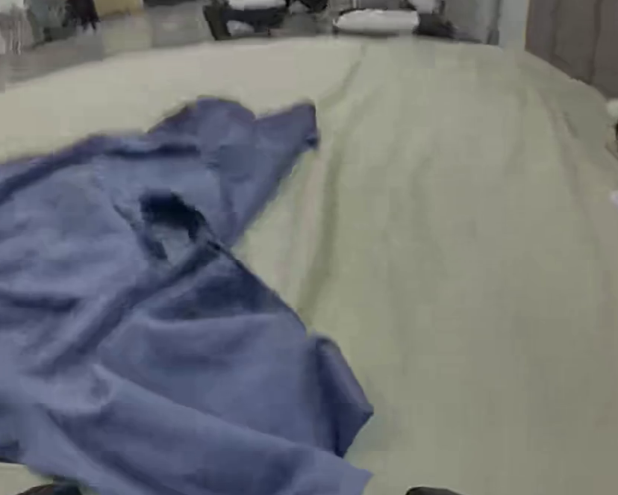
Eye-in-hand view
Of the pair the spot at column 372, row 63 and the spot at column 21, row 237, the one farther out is the spot at column 372, row 63.
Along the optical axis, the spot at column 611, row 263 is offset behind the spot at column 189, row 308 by 0.059 m.
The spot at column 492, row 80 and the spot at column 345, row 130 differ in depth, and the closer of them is the spot at column 345, row 130.
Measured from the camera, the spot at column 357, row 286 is 0.291 m away.
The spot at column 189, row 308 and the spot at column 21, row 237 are 0.201 m apart.
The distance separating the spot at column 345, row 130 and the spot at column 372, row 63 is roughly 0.364 m.
